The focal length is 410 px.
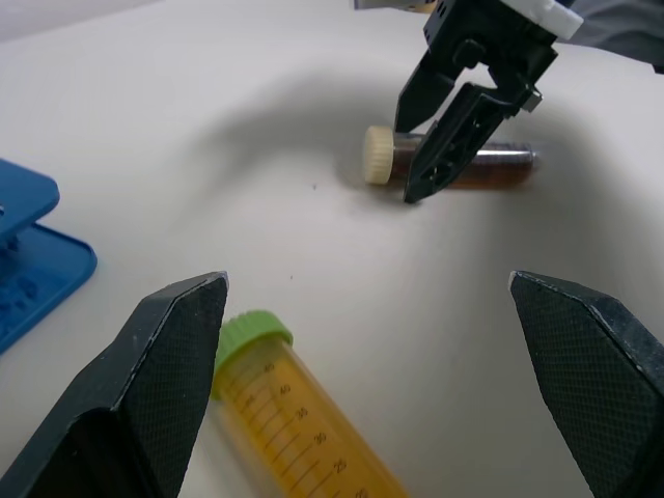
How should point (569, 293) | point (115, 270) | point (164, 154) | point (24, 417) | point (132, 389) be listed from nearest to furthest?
point (132, 389) < point (569, 293) < point (24, 417) < point (115, 270) < point (164, 154)

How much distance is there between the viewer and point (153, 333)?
6.6 centimetres

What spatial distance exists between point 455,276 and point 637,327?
132 millimetres

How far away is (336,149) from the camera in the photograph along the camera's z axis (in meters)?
0.279

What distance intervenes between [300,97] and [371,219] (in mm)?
156

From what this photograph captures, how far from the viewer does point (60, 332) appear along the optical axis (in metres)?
0.166

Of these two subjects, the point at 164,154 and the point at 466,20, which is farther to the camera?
the point at 164,154

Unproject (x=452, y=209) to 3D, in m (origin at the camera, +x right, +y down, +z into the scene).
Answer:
(0.068, -0.024, 0.240)

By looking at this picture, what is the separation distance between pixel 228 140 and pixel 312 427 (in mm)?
207

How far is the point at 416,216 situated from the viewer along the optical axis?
0.233 metres

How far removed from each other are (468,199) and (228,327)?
0.544ft

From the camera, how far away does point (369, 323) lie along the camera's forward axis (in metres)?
0.177

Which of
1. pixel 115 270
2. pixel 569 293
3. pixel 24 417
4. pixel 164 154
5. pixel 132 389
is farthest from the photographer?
pixel 164 154

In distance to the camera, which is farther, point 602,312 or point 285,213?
point 285,213

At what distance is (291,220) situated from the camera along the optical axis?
224mm

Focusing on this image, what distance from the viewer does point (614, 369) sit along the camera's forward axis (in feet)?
0.216

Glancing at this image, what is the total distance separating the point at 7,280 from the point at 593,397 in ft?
0.691

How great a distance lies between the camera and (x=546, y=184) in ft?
0.870

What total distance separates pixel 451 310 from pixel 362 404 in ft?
0.202

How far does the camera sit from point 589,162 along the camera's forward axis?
11.36 inches

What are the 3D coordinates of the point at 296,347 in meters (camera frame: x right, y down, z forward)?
(-0.015, 0.039, 0.167)

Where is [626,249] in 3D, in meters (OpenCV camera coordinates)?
(0.158, 0.000, 0.223)

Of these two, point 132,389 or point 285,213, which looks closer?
point 132,389
